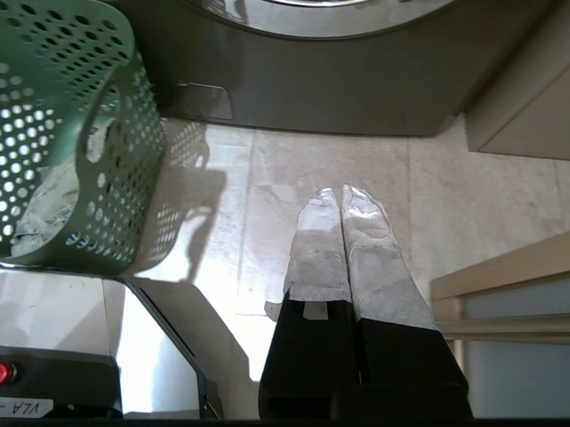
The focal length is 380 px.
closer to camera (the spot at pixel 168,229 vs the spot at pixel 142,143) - the spot at pixel 142,143
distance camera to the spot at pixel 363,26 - 51 cm
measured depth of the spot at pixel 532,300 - 44 cm
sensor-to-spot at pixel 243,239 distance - 75 cm
